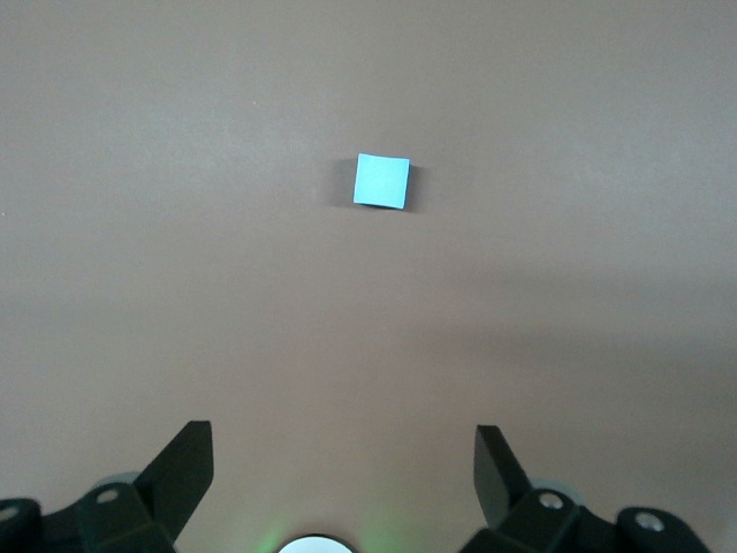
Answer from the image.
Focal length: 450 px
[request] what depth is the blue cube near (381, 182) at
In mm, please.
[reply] 541 mm
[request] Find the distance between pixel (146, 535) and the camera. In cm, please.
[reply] 8.4 cm
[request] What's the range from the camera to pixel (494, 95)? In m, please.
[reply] 0.576 m
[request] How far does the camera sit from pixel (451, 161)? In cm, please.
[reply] 59.1 cm
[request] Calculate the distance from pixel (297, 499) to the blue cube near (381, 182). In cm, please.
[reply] 48.9 cm
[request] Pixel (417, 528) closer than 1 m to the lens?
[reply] yes
